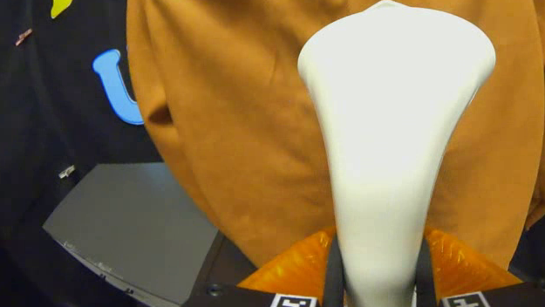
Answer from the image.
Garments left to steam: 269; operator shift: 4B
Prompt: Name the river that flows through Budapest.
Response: The Danube

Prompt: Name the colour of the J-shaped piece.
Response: The J-shaped piece is blue.

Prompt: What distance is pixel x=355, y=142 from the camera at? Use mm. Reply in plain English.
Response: That's 104mm.

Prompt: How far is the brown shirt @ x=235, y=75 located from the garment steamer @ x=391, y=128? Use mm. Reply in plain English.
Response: They're about 173mm apart.

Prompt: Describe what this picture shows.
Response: A gripper with orange fingers holds a smooth white object over an orange-brown cloth, with a dark surface, a grey flat object and a blue J-shaped piece to the left.

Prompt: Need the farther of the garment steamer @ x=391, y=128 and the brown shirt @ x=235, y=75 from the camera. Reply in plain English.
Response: Probably the brown shirt.

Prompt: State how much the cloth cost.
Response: I can't tell the cloth's price from the photo.

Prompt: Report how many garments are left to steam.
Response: 269 garments

